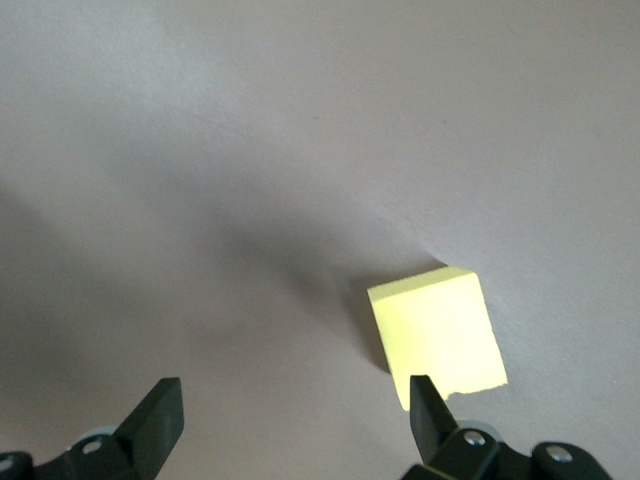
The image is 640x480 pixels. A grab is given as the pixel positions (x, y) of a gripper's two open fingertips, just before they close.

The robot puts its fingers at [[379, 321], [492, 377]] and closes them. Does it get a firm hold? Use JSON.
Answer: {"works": false, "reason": "finger_hits_object"}

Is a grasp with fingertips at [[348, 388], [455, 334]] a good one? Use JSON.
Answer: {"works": false, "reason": "finger_hits_object"}

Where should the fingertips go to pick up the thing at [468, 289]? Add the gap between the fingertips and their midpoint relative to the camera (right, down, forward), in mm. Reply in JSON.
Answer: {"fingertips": [[366, 348], [494, 313]], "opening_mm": 82, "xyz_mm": [67, 56, 241]}

